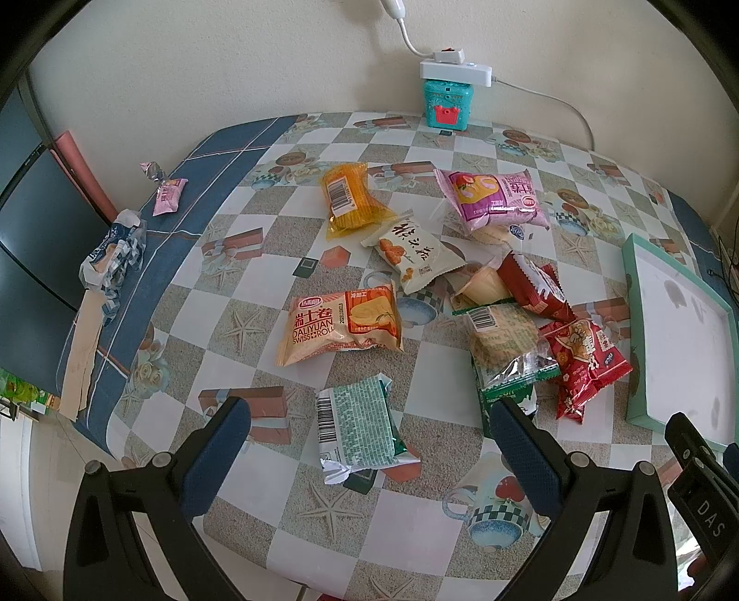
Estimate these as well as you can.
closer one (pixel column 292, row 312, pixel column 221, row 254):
pixel column 292, row 312
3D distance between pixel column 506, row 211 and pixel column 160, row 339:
38.3 cm
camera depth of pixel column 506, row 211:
21.0 cm
